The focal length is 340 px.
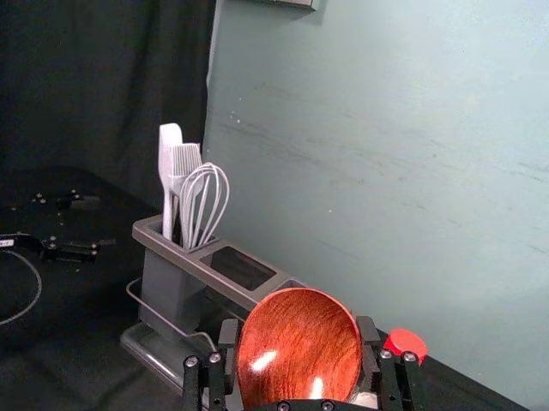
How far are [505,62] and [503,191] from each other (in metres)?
0.24

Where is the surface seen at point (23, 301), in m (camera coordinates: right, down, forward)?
(-0.312, 0.119, 0.417)

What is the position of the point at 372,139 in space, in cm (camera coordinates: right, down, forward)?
(22.0, -15.1, 75.3)

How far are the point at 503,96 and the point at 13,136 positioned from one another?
97.6cm

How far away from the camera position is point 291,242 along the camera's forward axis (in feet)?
3.02

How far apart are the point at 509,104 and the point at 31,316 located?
32.49 inches

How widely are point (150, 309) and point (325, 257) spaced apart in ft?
1.95

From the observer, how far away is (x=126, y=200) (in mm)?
738

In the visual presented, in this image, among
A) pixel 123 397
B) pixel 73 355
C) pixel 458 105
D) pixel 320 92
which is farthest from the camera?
pixel 320 92

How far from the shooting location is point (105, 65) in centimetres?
77.1

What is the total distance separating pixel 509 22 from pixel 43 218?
0.79 m

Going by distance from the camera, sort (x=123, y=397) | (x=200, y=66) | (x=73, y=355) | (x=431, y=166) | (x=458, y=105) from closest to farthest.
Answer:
(x=123, y=397) < (x=73, y=355) < (x=458, y=105) < (x=431, y=166) < (x=200, y=66)

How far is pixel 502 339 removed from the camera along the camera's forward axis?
0.72 meters

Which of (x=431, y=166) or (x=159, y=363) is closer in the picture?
(x=159, y=363)

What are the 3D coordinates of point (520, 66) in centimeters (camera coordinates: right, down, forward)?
(44.1, -25.2, 60.0)

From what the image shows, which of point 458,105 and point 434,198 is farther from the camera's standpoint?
point 434,198

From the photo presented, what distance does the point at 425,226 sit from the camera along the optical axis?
2.430 feet

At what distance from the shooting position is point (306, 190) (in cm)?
86.2

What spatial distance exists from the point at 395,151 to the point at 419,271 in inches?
11.04

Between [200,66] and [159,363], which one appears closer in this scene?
[159,363]

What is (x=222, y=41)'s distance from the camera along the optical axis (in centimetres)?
88.2

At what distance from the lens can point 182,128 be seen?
0.94 metres

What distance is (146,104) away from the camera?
87.9cm
